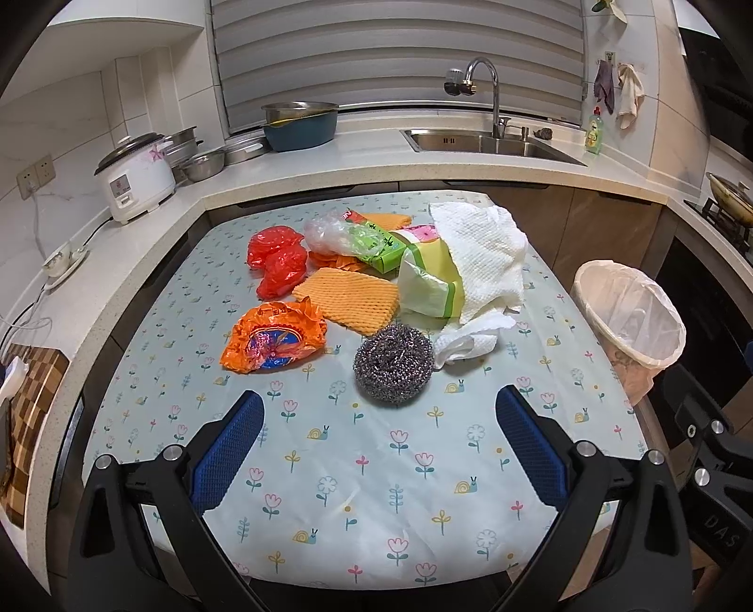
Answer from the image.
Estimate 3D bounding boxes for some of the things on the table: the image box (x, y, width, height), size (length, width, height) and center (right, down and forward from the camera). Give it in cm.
steel wool scrubber: [353, 323, 80, 82]; [6.8, 6.1, 4.4]; [1.7, 6.0, 26.0] cm
orange plastic wrapper: [220, 297, 107, 77]; [13.2, 8.1, 3.0]; [-12.2, 3.5, 31.6] cm

